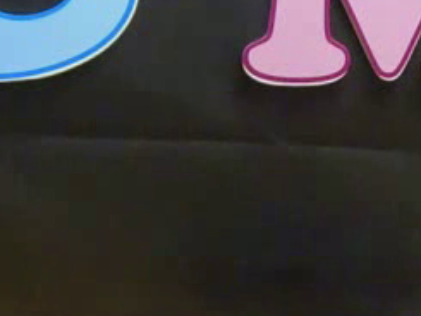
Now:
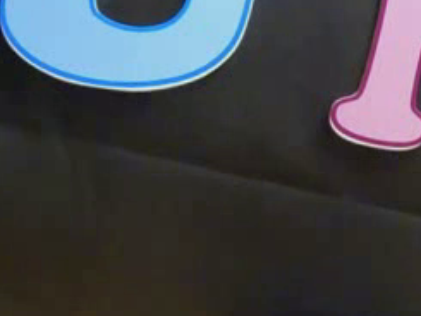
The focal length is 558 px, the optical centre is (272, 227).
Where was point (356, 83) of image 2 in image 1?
[264, 25]
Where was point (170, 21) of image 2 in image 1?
[64, 2]
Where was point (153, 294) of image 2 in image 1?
[110, 274]
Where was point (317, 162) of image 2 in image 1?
[241, 112]
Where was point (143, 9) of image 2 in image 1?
out of view
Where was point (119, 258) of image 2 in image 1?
[68, 244]
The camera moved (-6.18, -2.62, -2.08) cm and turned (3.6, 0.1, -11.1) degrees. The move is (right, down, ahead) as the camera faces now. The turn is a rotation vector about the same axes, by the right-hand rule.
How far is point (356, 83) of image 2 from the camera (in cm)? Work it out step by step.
In image 1: (264, 25)
Lens distortion: too large to triangulate
Estimated depth ≈ 63.9 cm
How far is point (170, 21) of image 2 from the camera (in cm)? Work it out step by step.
In image 1: (64, 2)
Lens distortion: too large to triangulate
Estimated depth ≈ 57.9 cm
